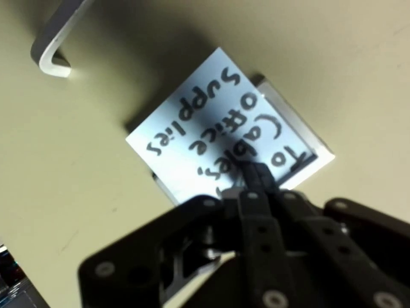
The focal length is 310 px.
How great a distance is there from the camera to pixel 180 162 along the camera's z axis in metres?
0.181

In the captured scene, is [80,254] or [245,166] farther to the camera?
[80,254]

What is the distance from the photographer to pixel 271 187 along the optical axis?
13.9 centimetres

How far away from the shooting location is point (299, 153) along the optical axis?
6.52 inches

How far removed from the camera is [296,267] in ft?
0.297

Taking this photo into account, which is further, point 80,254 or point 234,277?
point 80,254

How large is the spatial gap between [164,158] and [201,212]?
0.077 meters

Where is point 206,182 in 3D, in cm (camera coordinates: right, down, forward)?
(0.1, 1.6, 17.9)

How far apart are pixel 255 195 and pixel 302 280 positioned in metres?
0.046

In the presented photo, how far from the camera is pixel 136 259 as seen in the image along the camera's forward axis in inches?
3.49

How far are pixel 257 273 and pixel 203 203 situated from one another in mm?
44

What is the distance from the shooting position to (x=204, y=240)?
12.2 centimetres

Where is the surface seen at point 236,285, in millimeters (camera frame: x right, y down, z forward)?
(8, 35, 83)

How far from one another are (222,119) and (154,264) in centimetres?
10.0

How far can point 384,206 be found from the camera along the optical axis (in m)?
0.204

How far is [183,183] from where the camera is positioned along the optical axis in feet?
0.600

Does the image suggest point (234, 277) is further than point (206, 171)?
No

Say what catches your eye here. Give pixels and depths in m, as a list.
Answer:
- label [188, 132]: 0.177 m
